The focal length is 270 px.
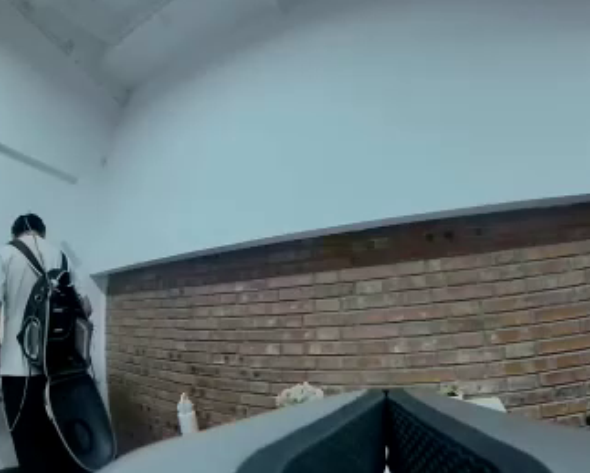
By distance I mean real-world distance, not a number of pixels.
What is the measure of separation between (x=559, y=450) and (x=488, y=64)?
1372 mm

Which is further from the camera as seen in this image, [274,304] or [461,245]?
[274,304]

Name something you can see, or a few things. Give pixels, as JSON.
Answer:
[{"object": "backpack", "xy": [41, 322]}]

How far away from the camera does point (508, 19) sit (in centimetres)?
87.4

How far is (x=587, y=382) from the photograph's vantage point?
0.52 meters

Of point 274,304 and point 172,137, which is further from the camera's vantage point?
point 172,137

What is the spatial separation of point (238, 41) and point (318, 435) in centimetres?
234.2

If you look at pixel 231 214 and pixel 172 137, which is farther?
pixel 172 137

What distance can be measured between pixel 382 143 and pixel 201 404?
1532 millimetres

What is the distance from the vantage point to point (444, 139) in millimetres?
904

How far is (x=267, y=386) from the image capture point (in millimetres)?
1165

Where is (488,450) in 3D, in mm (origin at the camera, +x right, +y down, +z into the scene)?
(45, 55, 46)

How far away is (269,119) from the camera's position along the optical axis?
1.39 metres

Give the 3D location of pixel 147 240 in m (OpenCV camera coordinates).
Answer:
(-0.880, 0.013, 1.648)

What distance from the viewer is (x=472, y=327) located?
806 millimetres

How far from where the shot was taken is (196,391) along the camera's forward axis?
1.37 metres

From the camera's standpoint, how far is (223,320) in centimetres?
138.5

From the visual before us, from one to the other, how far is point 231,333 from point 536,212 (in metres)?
1.46
